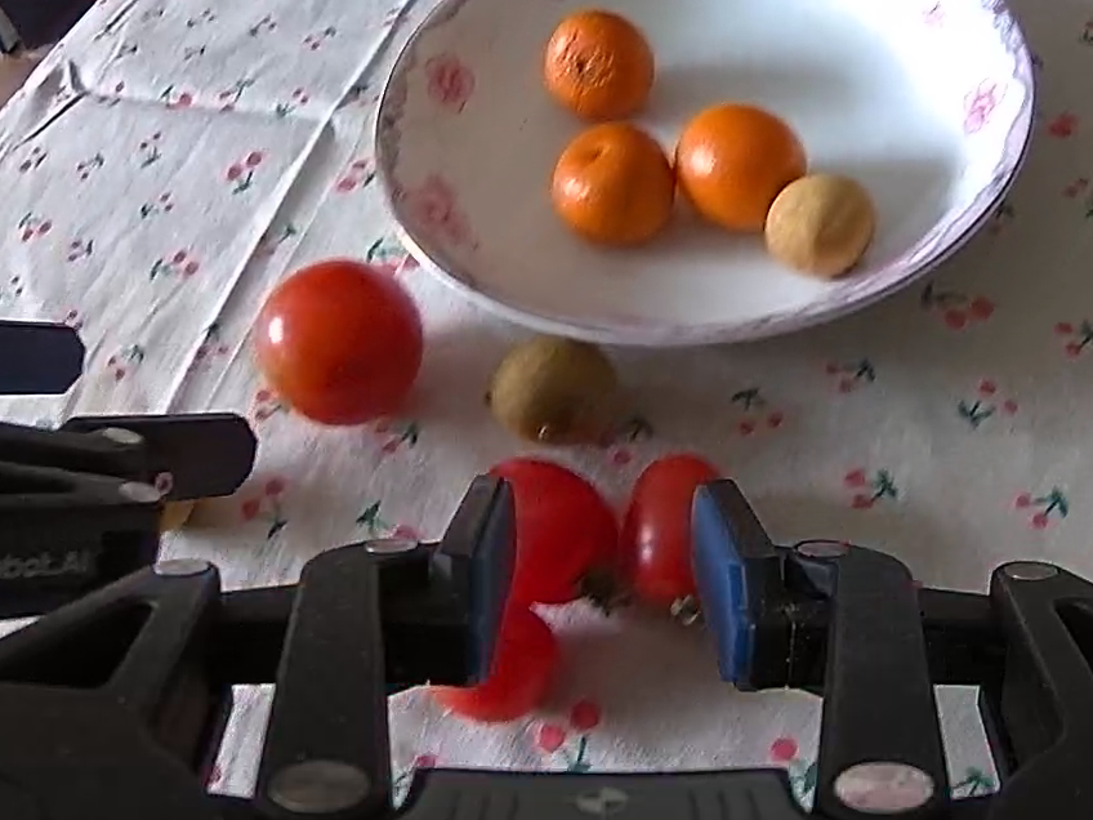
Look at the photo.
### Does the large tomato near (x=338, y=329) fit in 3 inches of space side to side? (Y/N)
Y

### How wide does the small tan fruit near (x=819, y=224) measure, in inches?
1.0 inches

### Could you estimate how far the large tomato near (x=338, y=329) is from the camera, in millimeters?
224 millimeters

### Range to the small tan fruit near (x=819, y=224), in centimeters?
22.2 centimeters

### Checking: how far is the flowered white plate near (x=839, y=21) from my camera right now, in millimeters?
297 millimeters

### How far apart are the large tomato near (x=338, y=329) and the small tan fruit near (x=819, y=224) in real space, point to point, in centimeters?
11.7 centimeters

